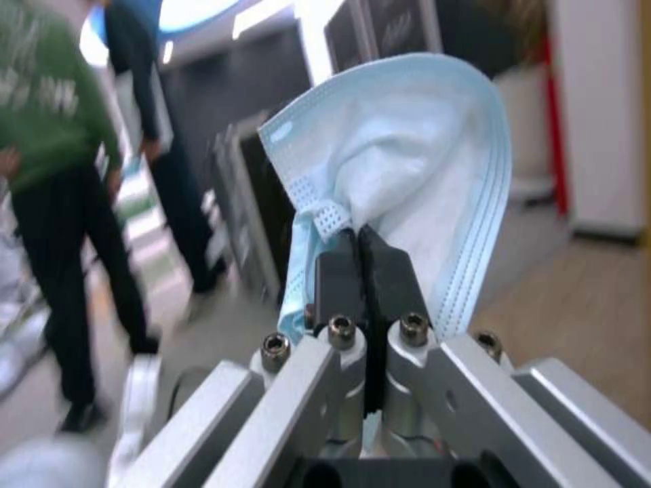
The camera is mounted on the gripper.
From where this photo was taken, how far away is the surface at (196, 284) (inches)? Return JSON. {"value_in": 85.0}
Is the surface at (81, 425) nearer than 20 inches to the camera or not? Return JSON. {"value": false}
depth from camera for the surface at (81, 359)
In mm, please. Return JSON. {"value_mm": 1284}
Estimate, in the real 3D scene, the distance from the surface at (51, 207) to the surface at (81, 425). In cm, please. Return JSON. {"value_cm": 66.6}
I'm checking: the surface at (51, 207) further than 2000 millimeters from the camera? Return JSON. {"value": false}
